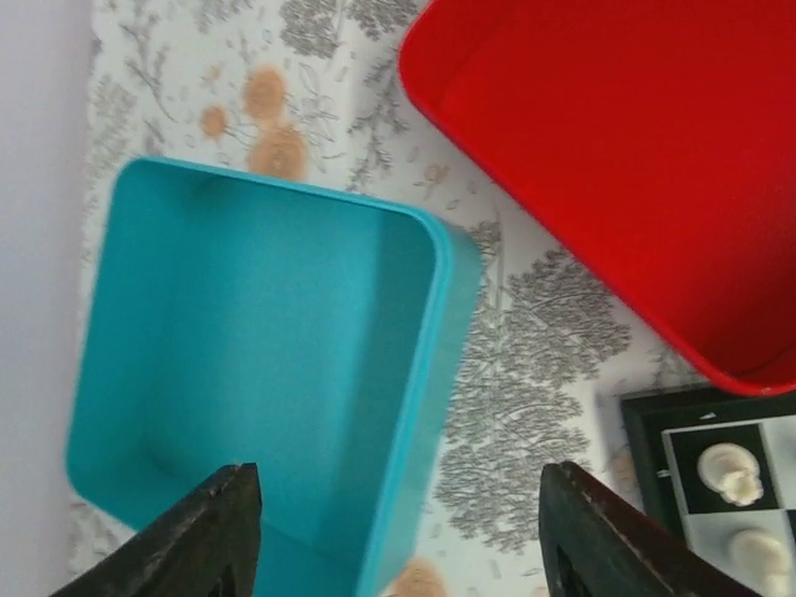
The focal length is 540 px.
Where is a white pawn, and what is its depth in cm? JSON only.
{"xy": [728, 465], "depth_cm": 19.4}
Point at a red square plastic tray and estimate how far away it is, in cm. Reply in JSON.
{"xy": [687, 127], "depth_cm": 22.0}
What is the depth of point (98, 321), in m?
0.283
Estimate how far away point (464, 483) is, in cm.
25.8
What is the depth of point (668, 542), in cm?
6.2
